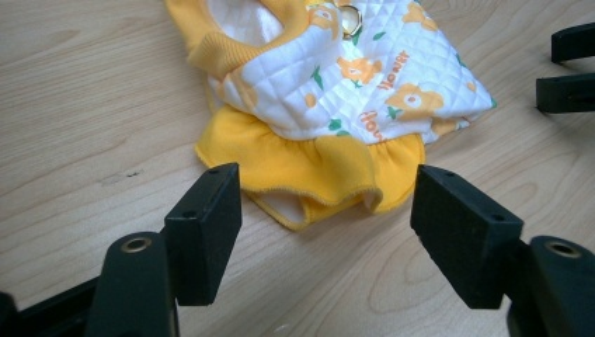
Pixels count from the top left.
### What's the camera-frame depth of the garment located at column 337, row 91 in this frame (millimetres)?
Approximately 164 millimetres

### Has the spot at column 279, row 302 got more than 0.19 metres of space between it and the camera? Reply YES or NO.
NO

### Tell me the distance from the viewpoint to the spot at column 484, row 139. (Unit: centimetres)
Approximately 19 centimetres

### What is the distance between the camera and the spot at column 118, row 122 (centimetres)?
Approximately 16 centimetres

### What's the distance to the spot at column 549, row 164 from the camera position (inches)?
Approximately 7 inches

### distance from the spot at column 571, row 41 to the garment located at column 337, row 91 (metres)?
Approximately 0.20 metres

